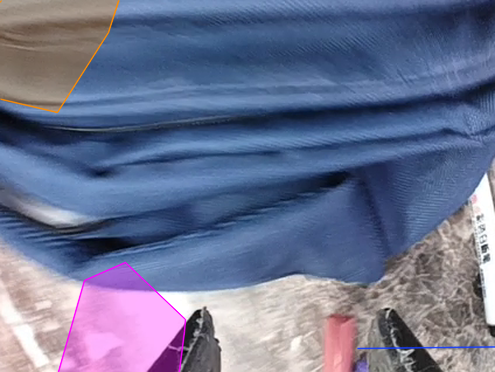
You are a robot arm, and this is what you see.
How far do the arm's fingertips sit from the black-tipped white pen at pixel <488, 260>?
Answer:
11 centimeters
